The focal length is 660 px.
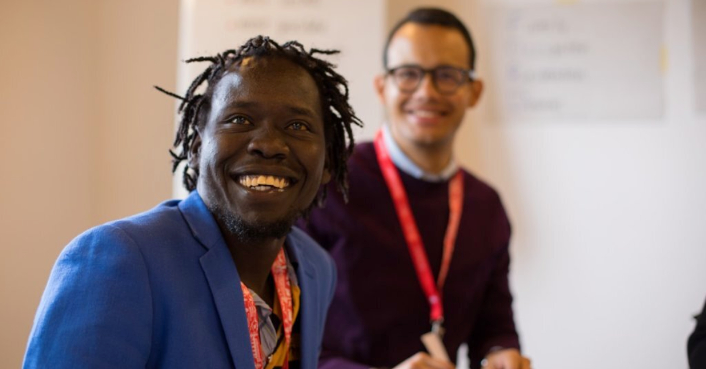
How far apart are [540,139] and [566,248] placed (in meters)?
0.53

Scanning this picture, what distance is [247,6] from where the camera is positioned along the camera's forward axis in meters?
2.80

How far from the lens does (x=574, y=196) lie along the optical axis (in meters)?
3.16

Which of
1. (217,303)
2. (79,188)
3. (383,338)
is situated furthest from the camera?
(79,188)

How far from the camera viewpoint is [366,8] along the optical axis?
288 cm

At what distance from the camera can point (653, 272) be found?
3.09 metres

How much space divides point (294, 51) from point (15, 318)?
5.57 ft

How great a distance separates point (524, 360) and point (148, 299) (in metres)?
1.21

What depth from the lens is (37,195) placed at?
247 centimetres

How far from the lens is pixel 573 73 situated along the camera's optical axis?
3.15 m

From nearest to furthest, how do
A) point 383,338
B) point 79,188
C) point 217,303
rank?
point 217,303 < point 383,338 < point 79,188

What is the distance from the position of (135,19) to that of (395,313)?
1.76 meters

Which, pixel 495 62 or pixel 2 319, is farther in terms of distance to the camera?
pixel 495 62

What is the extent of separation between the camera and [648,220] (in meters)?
3.10

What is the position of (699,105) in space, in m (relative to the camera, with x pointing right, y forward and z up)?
(1.60, 3.06, 0.36)

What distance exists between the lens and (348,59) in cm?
285

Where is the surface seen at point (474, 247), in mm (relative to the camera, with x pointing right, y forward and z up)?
(403, 2195, -209)

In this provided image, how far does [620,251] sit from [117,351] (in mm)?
2663

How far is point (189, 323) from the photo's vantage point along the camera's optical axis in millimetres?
1129

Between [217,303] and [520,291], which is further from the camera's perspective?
[520,291]

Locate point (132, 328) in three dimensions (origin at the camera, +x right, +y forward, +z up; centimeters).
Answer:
(-34, 104, -23)

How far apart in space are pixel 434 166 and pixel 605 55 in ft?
4.54
